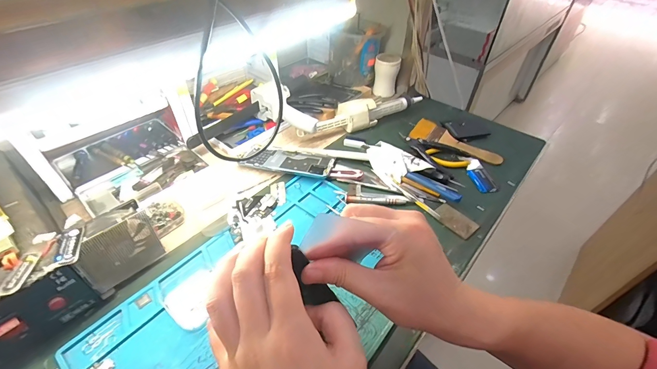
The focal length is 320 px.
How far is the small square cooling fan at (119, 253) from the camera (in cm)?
37.0
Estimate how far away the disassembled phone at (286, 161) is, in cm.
54.7
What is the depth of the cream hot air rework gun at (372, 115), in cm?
62.8
